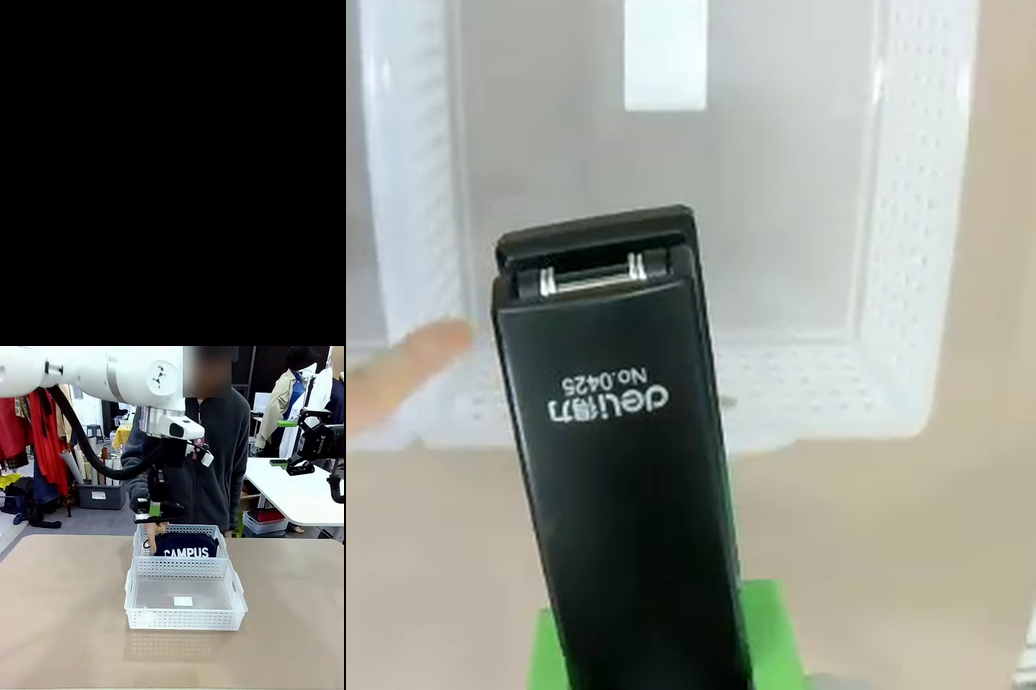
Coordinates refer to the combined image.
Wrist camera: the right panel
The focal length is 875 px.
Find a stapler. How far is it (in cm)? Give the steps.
Location: (624, 534)
Endpoints: (545, 567), (733, 543)
Span in the image = sqrt((733 - 545)^2 + (567 - 543)^2) = 190 px
Actual span: about 2.6 cm
Depth = focal length * actual span / span in the image = 875 * 2.6 / 190 = 12.0 cm
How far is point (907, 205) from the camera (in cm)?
34.8
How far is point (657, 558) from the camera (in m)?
0.119
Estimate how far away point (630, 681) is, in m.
0.124
